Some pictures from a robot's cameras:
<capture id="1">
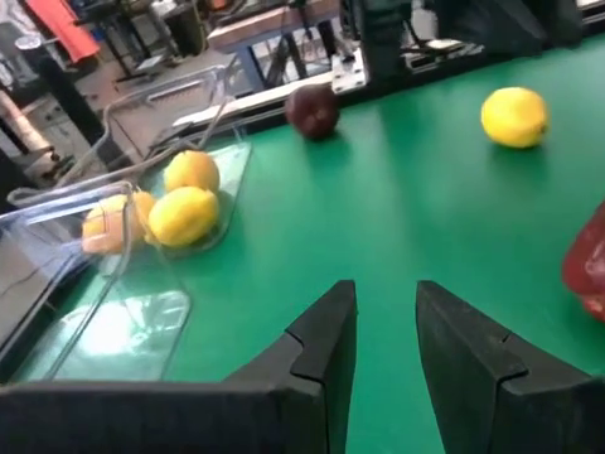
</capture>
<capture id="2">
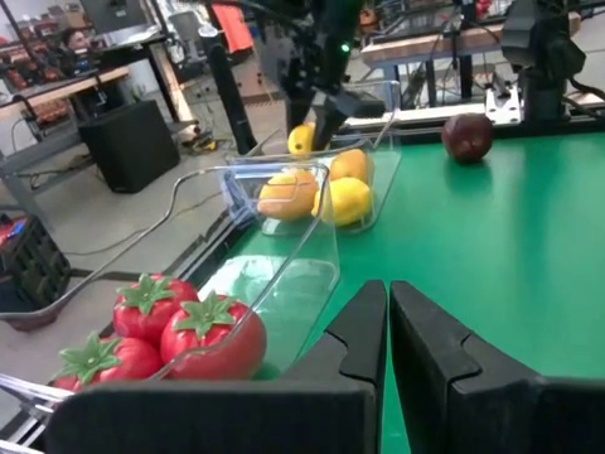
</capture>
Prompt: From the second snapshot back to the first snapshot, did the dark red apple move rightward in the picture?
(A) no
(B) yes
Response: A

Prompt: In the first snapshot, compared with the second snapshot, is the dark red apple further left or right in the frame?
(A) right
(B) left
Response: B

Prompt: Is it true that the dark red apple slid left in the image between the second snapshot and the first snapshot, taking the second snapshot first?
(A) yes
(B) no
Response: A

